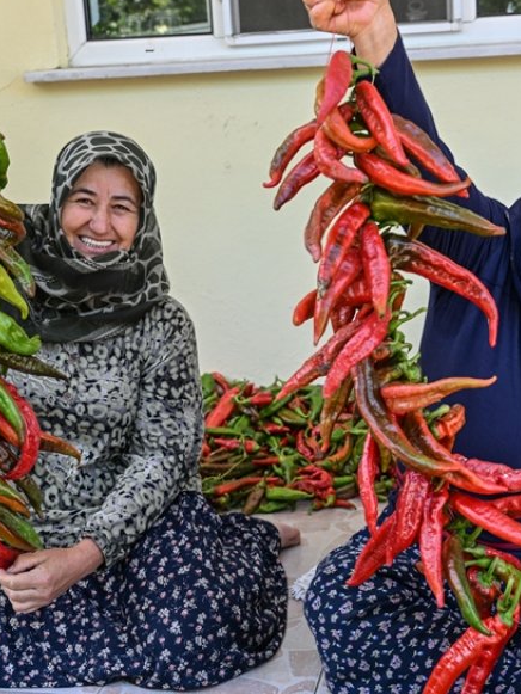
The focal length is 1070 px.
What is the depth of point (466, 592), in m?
1.69
